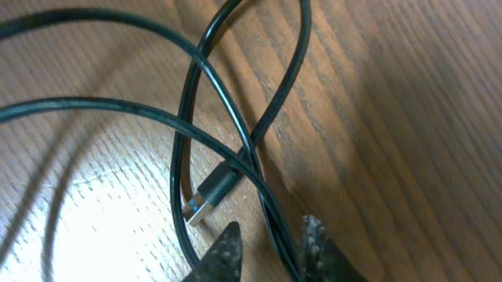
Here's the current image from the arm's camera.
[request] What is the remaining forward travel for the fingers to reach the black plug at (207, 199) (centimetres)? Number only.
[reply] 2.7
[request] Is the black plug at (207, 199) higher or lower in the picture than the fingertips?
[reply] higher
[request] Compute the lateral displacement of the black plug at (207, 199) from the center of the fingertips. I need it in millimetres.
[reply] 25 to the left
